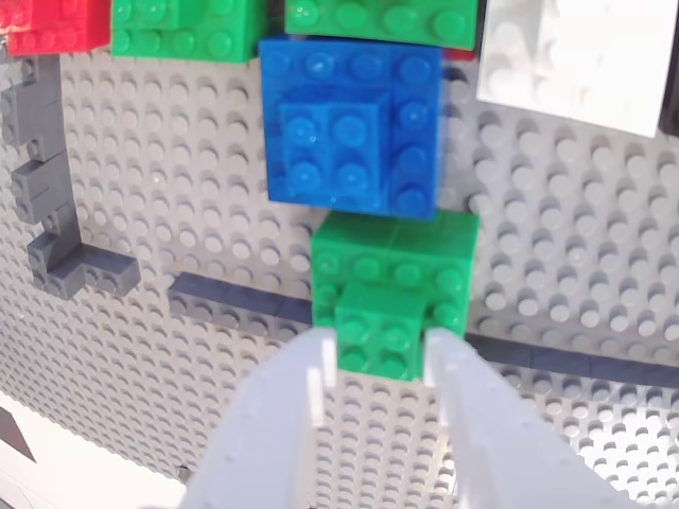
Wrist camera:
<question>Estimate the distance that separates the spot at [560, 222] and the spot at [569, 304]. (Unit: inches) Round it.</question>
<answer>Around 1 in.</answer>
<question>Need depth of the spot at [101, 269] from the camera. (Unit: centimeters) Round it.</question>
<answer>Approximately 15 cm.</answer>
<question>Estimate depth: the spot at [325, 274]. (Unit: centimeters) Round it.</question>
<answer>The depth is 12 cm.</answer>
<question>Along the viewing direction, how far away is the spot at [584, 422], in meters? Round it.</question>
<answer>Roughly 0.15 m from the viewpoint.</answer>
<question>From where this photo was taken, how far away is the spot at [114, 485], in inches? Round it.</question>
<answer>It's about 10 in away.</answer>
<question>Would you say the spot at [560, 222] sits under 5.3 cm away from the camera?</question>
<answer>no</answer>
